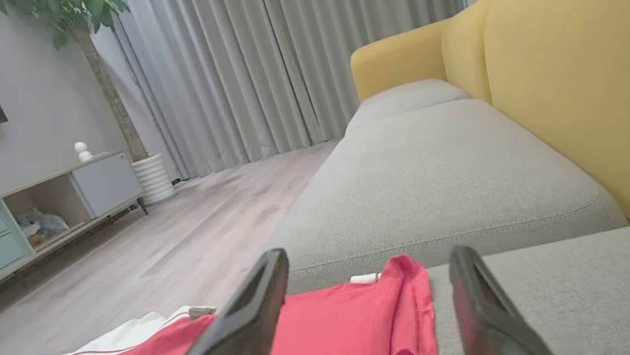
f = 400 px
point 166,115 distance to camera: 397 cm
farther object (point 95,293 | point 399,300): point 95,293
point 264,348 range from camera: 9 cm
